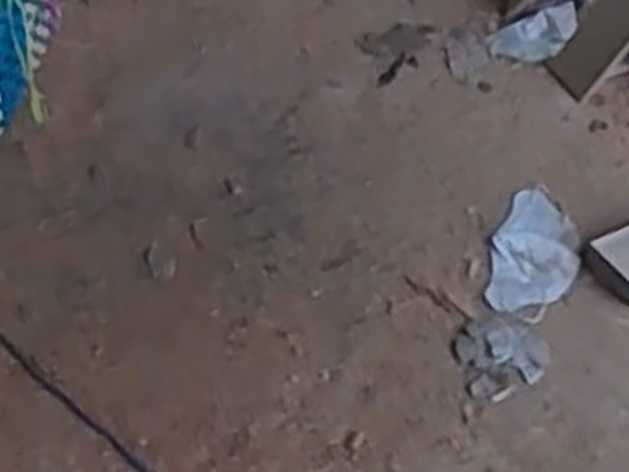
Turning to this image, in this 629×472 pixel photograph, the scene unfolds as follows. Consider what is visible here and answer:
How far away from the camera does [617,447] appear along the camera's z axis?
151.0cm

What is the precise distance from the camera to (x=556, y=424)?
1.525 m

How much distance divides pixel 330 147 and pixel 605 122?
458 millimetres

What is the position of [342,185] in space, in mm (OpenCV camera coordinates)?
(41, -82, 1815)

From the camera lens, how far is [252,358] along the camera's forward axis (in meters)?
1.572

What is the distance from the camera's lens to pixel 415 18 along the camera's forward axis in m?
2.113

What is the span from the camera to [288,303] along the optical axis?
1646 mm

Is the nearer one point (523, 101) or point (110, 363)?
point (110, 363)

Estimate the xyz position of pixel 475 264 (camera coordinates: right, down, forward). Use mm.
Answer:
(230, 38, 1709)

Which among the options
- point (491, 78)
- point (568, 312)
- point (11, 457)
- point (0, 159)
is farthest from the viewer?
point (491, 78)

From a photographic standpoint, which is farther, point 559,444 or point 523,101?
point 523,101

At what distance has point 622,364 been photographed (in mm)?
1587

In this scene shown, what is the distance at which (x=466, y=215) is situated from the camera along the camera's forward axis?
5.812ft

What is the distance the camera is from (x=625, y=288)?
5.409ft

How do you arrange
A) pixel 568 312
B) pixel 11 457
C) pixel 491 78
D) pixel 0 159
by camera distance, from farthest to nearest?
1. pixel 491 78
2. pixel 0 159
3. pixel 568 312
4. pixel 11 457

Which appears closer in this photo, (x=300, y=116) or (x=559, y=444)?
(x=559, y=444)

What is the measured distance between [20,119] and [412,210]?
65.5cm

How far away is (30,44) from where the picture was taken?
1.788 metres

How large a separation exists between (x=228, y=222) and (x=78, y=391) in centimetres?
37.5

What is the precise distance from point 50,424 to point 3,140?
0.547 meters

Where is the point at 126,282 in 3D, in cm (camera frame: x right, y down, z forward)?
(-28.1, 6.9, 167.7)

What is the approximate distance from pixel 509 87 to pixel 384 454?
0.796 m

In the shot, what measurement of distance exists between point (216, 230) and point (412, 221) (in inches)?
11.76
